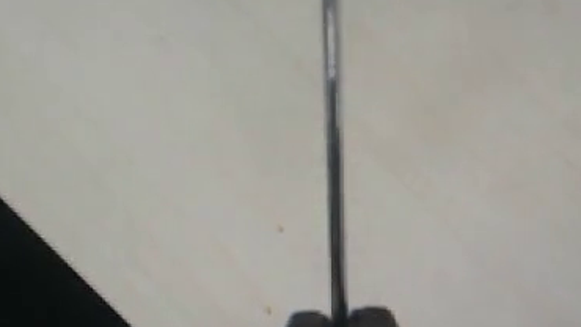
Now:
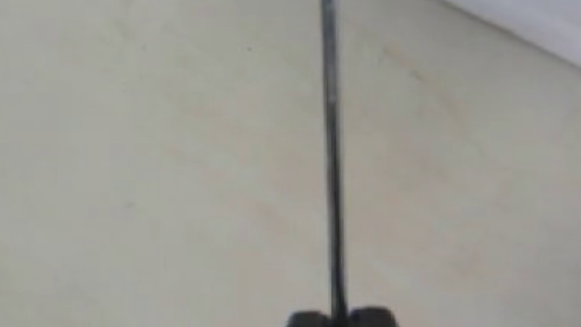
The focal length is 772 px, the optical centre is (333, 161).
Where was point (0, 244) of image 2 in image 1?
[19, 50]
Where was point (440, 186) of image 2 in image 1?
[515, 89]
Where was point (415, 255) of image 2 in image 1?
[468, 156]
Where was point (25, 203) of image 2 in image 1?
[52, 12]
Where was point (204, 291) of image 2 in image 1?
[232, 147]
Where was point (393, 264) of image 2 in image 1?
[442, 161]
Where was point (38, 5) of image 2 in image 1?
out of view
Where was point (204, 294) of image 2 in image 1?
[232, 150]
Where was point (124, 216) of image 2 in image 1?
[159, 49]
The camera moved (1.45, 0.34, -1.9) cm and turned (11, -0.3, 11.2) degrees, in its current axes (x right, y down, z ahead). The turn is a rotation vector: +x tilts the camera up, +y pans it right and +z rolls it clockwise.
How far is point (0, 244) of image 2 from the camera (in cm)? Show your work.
Same point in image 1: (19, 50)
Lens distortion: small
With the camera's turn undone = (19, 50) rotated by (-11, 0.3, -11.2) degrees = (23, 261)
Parallax in x = 23 - 0 = 23 px
Pixels from centre = 23 - 333 = -310 px
Depth = (focal length * move right - pixels from centre * move ahead) / parallax = (772 * 1.45 - (-310) * (-1.9)) / 23 = (1119.4 - 589) / 23 = 530.4 / 23 = 23.1 cm
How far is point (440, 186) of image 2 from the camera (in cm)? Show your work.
Same point in image 1: (515, 89)
Lens distortion: small
With the camera's turn undone = (515, 89) rotated by (-11, 0.3, -11.2) degrees = (516, 202)
Parallax in x = 516 - 440 = 76 px
Pixels from centre = 516 - 333 = 183 px
Depth = (focal length * move right - pixels from centre * move ahead) / parallax = (772 * 1.45 - 183 * (-1.9)) / 76 = (1119.4 - (-347.7)) / 76 = 1467.1 / 76 = 19.3 cm
